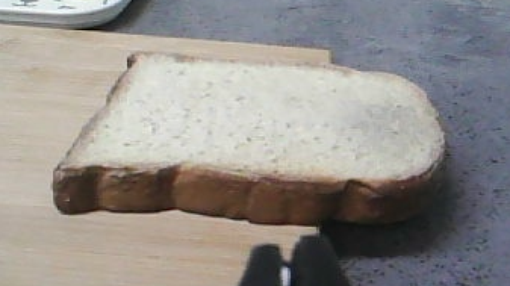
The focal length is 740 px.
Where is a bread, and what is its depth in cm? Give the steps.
Location: (238, 139)
Opposite edges: (81, 131), (444, 150)
Apparent size = √((444 − 81)² + (150 − 131)²) = 363 px
Physical size ≈ 13.5 cm
Depth = focal length × physical size ÷ apparent size = 740 × 13.5 ÷ 363 = 27.5 cm
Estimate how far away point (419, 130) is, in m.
0.291
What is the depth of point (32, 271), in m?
0.230
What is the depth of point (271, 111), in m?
0.300
